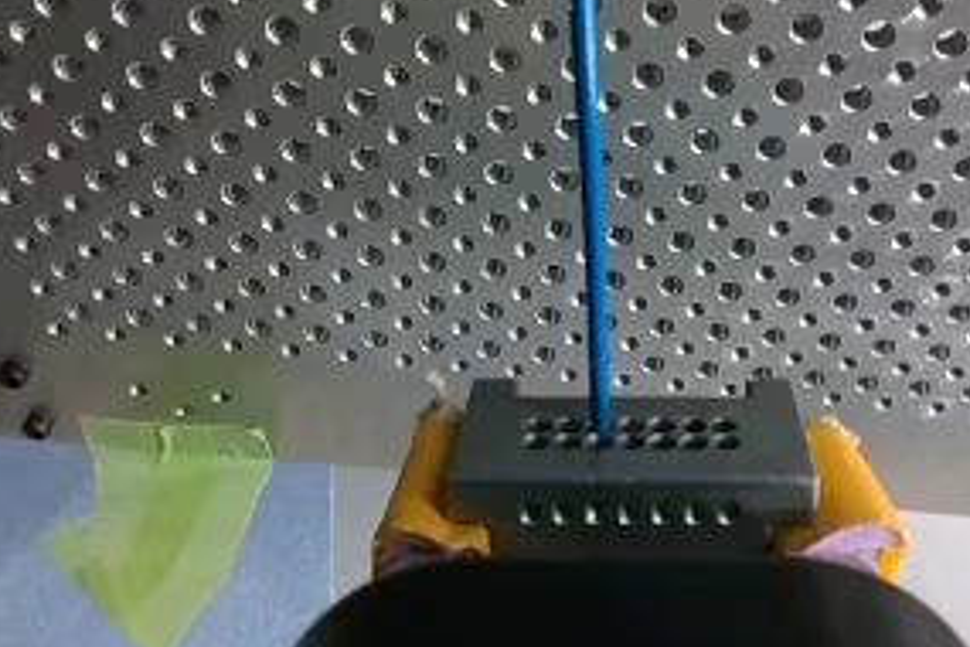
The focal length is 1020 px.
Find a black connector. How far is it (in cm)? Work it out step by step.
Location: (634, 454)
Edges: (447, 468), (811, 468)
Span in the image = 811 - 447 = 364 px
True span ≈ 4.2 cm
Depth = focal length · true span / span in the image = 1020 · 4.2 / 364 = 11.8 cm
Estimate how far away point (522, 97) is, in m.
0.295
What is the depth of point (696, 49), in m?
0.287
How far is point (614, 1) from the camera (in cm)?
27.3
